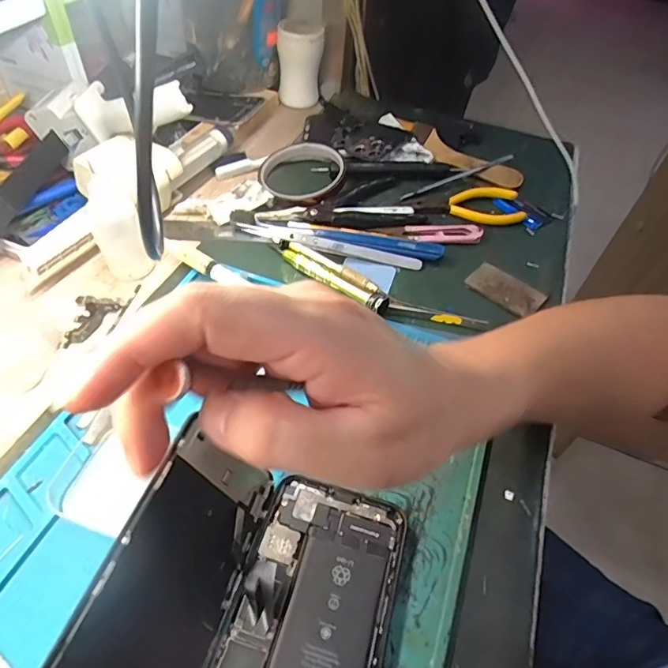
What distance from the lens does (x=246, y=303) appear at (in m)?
0.135

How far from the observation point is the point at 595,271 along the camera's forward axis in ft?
3.858

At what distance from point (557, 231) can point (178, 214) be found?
35.5cm

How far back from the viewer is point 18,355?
1.055 feet

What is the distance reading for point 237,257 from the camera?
408 mm

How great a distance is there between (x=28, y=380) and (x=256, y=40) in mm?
436

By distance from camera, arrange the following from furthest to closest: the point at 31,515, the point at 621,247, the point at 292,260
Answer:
the point at 621,247 → the point at 292,260 → the point at 31,515

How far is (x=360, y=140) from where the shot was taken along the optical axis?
53.0 cm

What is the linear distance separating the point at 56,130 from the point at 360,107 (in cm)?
35.5

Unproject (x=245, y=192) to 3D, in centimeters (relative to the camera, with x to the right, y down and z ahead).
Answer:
(-8.0, -12.9, 43.0)

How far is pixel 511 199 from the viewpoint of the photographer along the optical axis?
0.468 m

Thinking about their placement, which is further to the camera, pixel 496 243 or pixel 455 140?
pixel 455 140

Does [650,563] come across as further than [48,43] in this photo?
Yes

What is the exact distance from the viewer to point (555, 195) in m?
0.493

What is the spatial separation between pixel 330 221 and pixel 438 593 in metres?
0.302

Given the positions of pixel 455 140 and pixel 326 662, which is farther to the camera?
pixel 455 140

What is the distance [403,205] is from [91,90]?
0.998 ft

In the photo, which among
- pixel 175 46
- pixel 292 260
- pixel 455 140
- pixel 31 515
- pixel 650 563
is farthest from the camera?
pixel 650 563

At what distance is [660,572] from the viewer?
975 mm

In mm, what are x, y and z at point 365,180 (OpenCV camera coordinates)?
(32, -157, 481)

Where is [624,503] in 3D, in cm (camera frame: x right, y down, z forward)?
(65.9, 38.5, 106.9)

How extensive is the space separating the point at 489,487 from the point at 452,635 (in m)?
0.082

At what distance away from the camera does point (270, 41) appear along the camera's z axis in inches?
21.26
